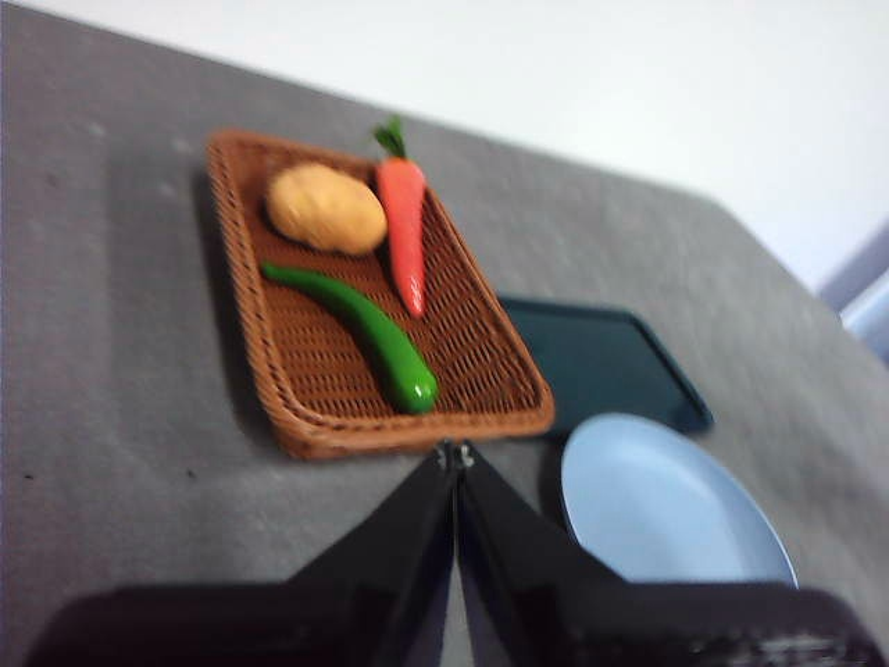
To get the tool pointing straight at the carrot, which way do I go and by how much?
[A] right: 45 mm, up: 12 mm
[B] left: 45 mm, up: 12 mm
B

If I'm looking through this camera, how far away is the brown wicker basket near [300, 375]?
[A] 220 mm
[B] 401 mm
[C] 731 mm
B

Measure the gap from the fingertips to the slim dark green pepper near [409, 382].
[A] 264 mm
[B] 416 mm
A

